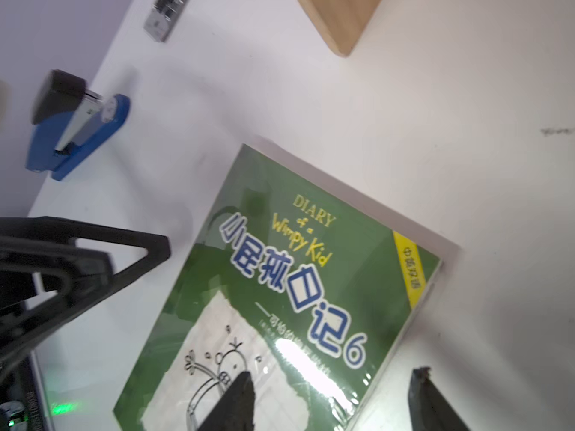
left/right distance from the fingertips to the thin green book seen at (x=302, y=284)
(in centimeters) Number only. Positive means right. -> -1.6
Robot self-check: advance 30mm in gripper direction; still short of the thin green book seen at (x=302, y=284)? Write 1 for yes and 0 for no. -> 1
